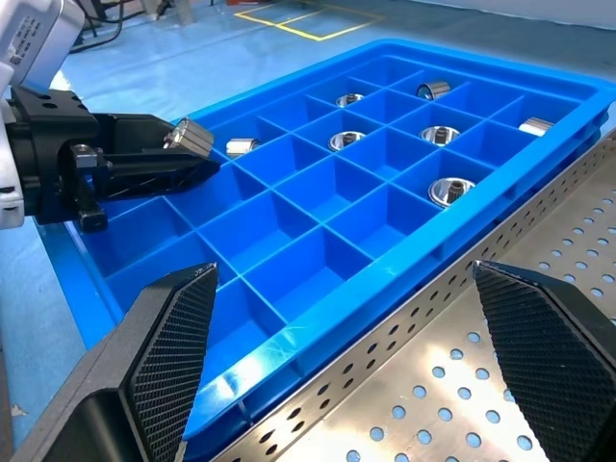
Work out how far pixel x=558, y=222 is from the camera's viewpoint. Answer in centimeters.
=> ~27.1 centimeters
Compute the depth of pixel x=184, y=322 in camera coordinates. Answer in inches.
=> ~3.1 inches
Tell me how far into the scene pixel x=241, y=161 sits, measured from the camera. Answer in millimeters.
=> ~300 millimeters
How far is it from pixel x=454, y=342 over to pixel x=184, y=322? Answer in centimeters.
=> ~17.7 centimeters
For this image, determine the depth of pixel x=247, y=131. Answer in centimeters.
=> ~35.4 centimeters
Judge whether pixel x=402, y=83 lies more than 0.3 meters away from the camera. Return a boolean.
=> True
